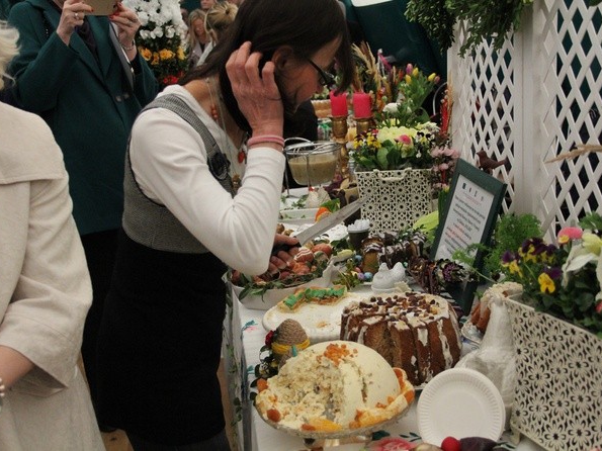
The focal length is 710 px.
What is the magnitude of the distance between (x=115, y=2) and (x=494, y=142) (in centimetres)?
115

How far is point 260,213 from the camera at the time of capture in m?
1.02

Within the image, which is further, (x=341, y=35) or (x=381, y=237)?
(x=381, y=237)

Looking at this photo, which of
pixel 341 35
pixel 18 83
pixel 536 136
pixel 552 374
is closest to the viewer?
pixel 552 374

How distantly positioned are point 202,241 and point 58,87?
4.07 feet

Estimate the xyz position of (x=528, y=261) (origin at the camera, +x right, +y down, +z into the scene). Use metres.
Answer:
(0.32, 0.05, 0.98)

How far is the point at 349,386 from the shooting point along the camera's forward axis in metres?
1.05

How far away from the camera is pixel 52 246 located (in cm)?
107

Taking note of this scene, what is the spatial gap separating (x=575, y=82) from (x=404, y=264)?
2.05ft

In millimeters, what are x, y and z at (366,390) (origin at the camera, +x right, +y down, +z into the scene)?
(98, 246, 1055)

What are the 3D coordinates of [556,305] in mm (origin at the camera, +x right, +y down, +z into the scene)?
(335, 105, 926)

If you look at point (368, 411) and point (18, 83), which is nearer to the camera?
point (368, 411)

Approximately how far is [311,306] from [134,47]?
1.16 metres

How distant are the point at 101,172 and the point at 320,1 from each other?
128cm

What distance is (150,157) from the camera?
3.32ft

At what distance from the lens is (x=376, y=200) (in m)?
2.07

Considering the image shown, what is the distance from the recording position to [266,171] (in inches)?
41.7

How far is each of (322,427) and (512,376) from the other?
298 millimetres

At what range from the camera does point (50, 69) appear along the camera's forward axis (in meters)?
2.00

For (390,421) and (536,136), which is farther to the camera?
(536,136)

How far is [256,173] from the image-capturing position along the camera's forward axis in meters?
1.06

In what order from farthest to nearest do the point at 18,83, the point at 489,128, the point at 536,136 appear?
the point at 18,83 > the point at 489,128 > the point at 536,136

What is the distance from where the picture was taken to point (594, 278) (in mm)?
870
